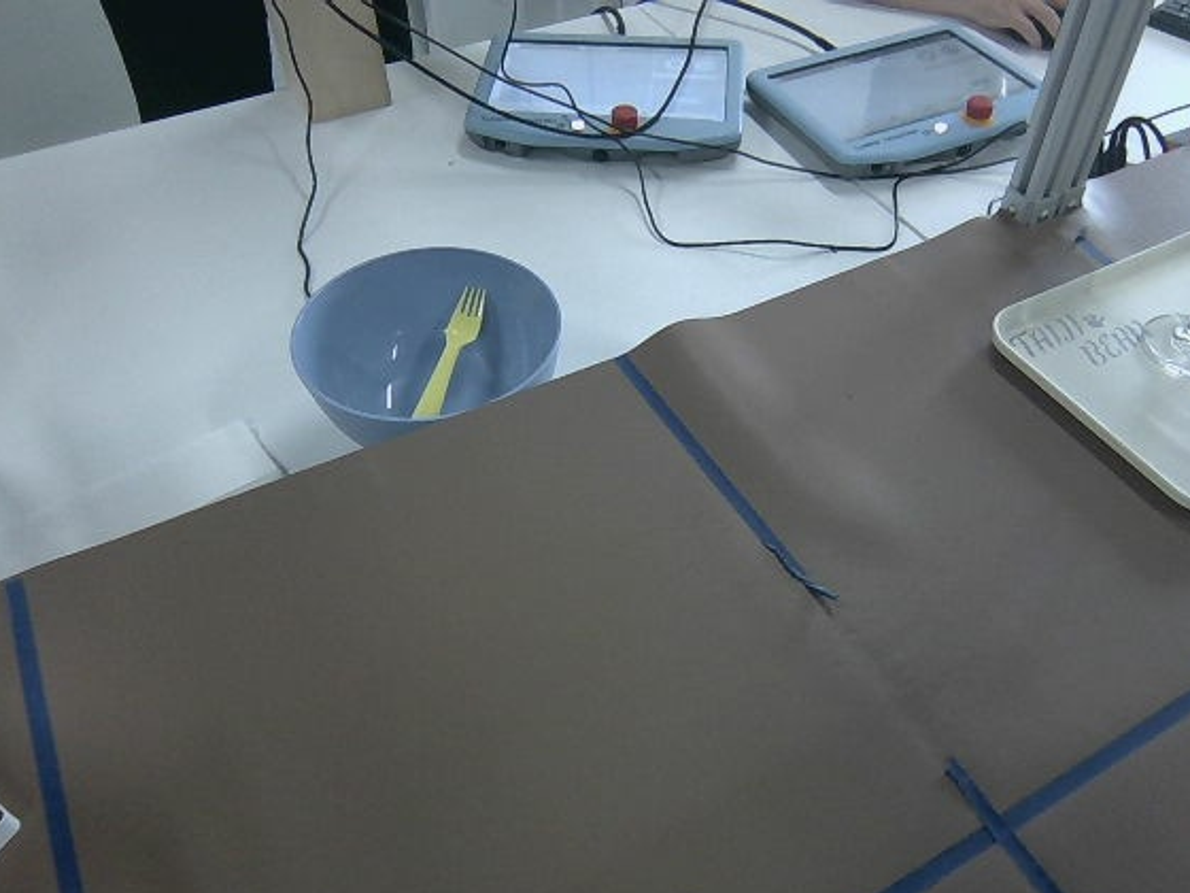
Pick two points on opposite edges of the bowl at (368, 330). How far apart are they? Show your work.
True size ~ 19.6 cm
Opposite edges: (300, 378), (546, 288)
Apparent size = sqrt((546 - 300)**2 + (378 - 288)**2) = 262 px
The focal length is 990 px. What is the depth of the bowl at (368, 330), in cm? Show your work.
Depth = focal length * true size / apparent size = 990 * 19.6 / 262 = 74.1 cm
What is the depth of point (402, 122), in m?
1.084
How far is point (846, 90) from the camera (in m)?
1.098
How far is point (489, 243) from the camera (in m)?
0.948
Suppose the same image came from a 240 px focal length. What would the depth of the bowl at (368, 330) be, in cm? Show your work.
Depth = focal length * true size / apparent size = 240 * 19.6 / 262 = 18.0 cm
